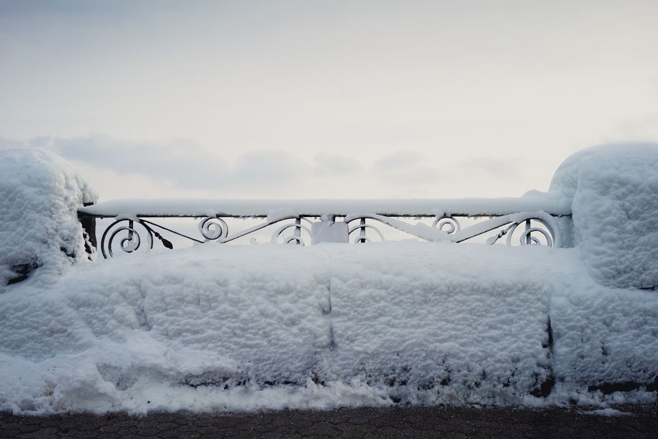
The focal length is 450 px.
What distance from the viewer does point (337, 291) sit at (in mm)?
2566

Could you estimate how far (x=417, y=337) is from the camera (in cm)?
254

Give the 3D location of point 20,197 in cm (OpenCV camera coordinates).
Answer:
(-185, -13, 269)

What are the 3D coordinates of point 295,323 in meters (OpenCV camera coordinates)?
(-0.19, 0.59, 2.55)

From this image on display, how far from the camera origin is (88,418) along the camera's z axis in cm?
238

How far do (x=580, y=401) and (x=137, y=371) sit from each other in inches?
100.0

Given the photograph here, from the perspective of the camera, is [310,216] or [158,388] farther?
[310,216]

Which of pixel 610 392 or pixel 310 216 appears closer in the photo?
pixel 610 392

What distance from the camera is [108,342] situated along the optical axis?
101 inches

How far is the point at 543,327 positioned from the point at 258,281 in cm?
168

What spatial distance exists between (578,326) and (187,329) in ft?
7.42

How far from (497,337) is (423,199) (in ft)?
3.87

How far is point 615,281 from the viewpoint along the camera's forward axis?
2.68 metres

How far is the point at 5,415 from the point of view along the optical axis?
7.99ft

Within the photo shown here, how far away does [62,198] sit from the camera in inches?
112

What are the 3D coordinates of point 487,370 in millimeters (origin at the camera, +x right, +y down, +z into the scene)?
(901, 856, 2545)

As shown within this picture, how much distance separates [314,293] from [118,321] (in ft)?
3.77

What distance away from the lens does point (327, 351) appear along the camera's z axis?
255 centimetres

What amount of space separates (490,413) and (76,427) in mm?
2166

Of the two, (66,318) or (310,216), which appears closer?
(66,318)

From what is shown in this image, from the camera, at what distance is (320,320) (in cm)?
255
